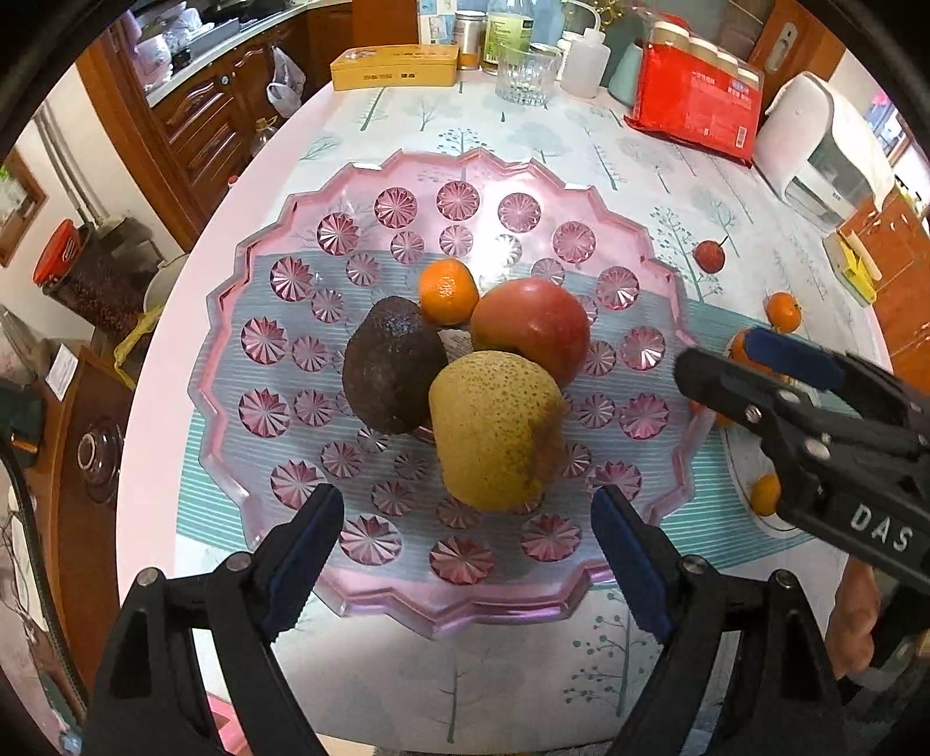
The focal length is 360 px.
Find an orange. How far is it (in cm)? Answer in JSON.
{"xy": [447, 284], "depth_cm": 20.1}
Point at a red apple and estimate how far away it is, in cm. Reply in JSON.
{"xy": [534, 318], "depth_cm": 16.9}
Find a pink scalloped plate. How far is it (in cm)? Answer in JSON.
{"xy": [418, 557], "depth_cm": 14.7}
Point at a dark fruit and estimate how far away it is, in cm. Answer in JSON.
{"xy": [708, 253], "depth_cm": 26.6}
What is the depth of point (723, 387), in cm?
9.1
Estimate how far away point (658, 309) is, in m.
0.19
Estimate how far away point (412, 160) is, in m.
0.20
